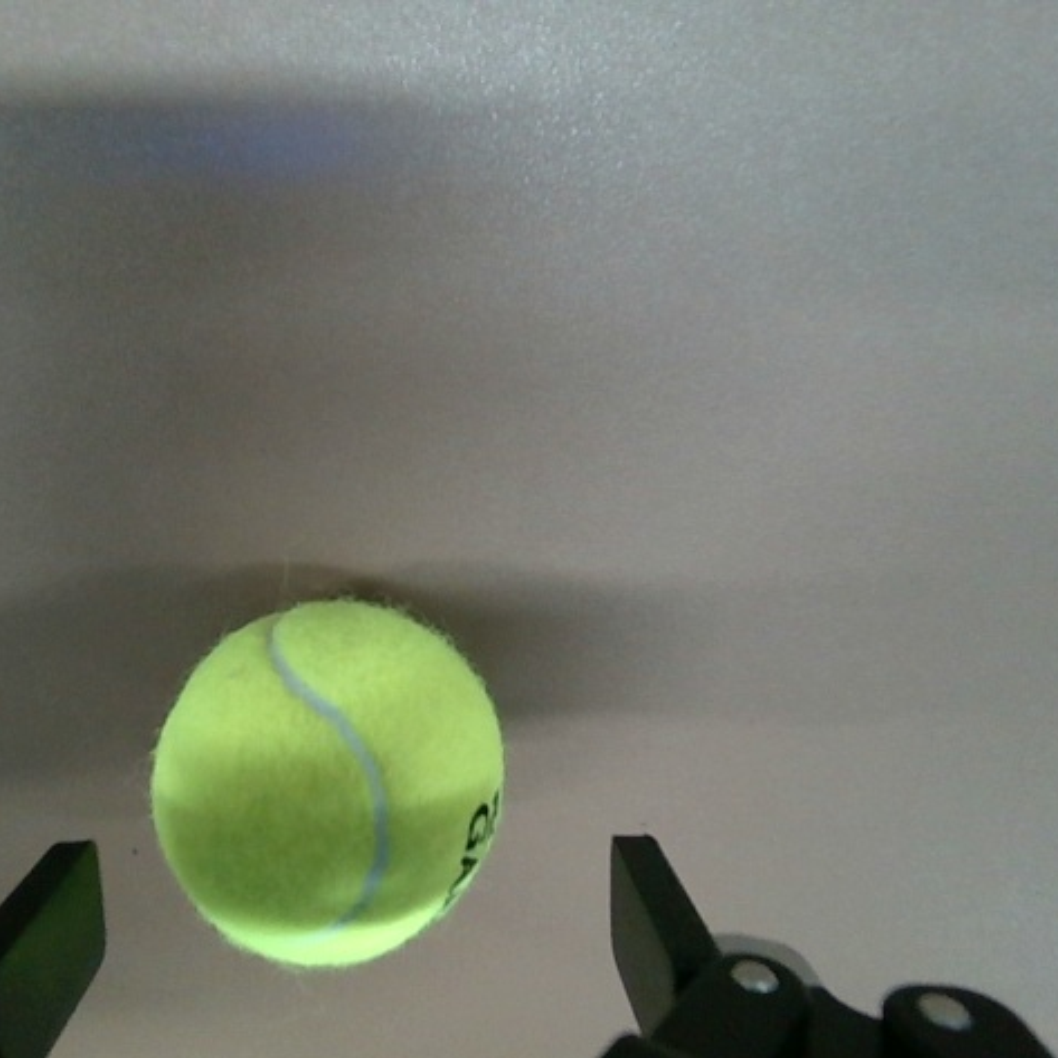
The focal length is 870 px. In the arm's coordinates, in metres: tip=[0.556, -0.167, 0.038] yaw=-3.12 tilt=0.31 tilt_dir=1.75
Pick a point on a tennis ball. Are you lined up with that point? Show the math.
Tennis ball: pixel (327, 772)
Going straight down, the gripper lands at: (357, 855)
Gap right in the picture ≈ -0.003 m
Gap up in the picture ≈ 0.029 m
Picture right, in the arm's axes = (cos(yaw), sin(yaw)) = (cos(-3.12), sin(-3.12)) = (-1.000, -0.022)
Picture up, in the arm's axes = (-sin(yaw), cos(yaw)) = (0.022, -1.000)
Move = gap right × picture right + gap up × picture up = -0.003 × (-1.000, -0.022) + 0.029 × (0.022, -1.000) = (0.004, -0.029) m
Target = tip + move = (0.556, -0.167) + (0.004, -0.029) = (0.560, -0.196) m
Length of the move = √(0.004² + (-0.029)²) = 0.029 m
Lined up (within 0.02 m)? 0.029 ≥ 0.02, so no
